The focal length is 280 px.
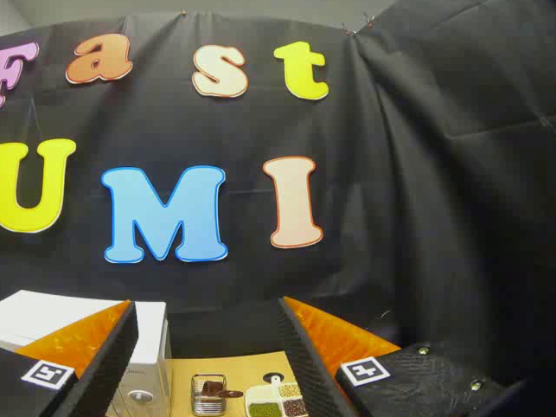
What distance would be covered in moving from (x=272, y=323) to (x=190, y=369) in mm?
268

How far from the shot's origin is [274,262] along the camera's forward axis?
2.451 ft

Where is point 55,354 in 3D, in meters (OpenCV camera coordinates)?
(-0.077, 0.068, 0.065)

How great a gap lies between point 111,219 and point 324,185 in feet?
1.99

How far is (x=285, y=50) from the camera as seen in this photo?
835mm

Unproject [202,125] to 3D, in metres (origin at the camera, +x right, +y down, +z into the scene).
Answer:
(-0.200, -0.258, 0.705)

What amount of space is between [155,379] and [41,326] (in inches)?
9.51

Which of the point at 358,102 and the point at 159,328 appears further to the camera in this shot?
the point at 358,102

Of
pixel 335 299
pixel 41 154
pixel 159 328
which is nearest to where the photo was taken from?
pixel 159 328

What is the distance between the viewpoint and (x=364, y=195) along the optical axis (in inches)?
33.28

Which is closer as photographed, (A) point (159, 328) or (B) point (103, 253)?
(A) point (159, 328)

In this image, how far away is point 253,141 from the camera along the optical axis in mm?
756

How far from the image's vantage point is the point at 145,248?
2.070ft

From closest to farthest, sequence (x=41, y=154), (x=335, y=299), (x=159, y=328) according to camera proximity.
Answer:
(x=159, y=328)
(x=41, y=154)
(x=335, y=299)

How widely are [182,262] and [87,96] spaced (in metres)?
0.60

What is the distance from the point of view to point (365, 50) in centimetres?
92.2

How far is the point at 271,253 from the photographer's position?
74.6 centimetres

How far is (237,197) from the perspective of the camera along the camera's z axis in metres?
0.72

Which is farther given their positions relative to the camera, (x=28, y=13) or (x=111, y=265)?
(x=28, y=13)

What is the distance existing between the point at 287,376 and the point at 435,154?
2.618ft

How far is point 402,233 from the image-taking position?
2.669 feet

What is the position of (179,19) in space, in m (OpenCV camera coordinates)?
(-0.295, -0.755, 0.709)

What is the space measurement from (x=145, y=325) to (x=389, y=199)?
0.78 m
